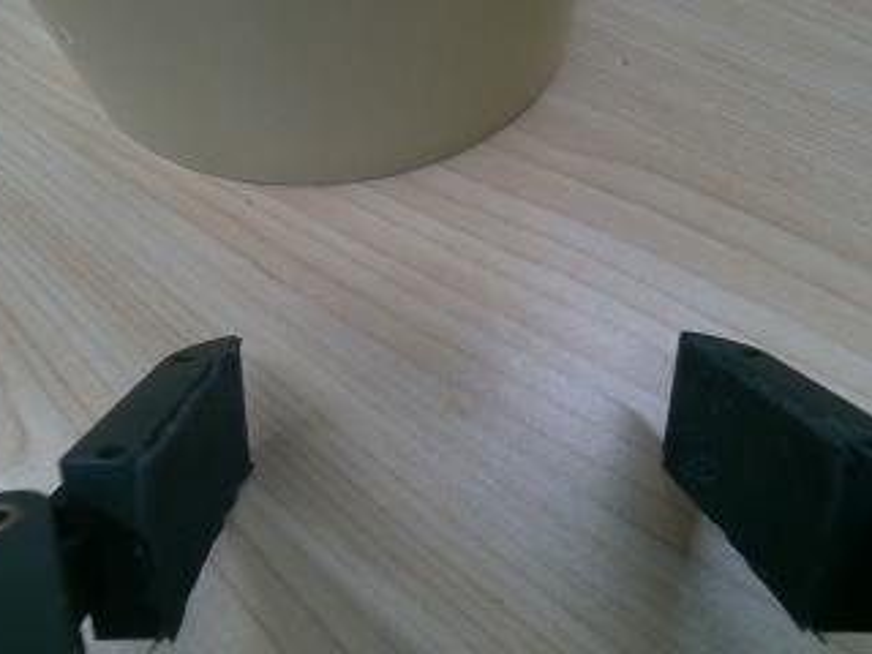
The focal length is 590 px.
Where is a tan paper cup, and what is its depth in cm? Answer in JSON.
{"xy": [284, 91], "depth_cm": 11.3}
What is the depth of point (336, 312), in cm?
11.9
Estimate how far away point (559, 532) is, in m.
0.098
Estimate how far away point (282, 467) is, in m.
0.104
